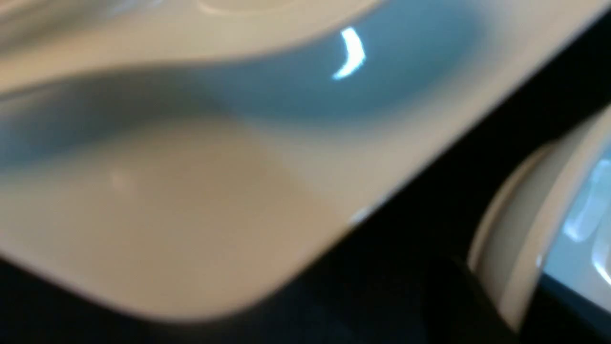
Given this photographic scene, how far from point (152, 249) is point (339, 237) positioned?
0.052 metres

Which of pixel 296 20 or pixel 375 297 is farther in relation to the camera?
pixel 375 297

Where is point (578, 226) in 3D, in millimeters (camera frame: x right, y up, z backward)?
(79, -14, -129)

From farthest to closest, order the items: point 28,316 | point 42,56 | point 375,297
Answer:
point 375,297 → point 28,316 → point 42,56

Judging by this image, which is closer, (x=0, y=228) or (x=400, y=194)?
(x=0, y=228)

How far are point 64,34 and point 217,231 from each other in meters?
0.058

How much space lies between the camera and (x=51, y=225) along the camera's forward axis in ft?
0.350

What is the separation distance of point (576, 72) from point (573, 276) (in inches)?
2.40

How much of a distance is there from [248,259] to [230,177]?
0.025 metres

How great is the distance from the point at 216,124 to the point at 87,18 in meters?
0.035

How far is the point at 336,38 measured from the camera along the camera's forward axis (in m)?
0.106

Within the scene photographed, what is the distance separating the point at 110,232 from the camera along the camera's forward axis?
4.37 inches

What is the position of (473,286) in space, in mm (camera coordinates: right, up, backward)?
(35, -23, -95)

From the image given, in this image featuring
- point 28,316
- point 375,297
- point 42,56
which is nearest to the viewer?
point 42,56

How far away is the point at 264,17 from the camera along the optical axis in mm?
100

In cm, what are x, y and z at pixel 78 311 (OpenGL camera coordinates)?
(-6.2, -3.5, -11.5)

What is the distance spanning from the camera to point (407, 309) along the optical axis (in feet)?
0.473

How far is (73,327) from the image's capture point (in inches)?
4.57

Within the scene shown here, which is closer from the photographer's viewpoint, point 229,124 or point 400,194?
point 229,124

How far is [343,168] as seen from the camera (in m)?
0.119

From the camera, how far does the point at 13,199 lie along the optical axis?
0.102 metres

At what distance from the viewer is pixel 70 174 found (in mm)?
103

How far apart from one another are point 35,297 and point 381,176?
3.78 inches
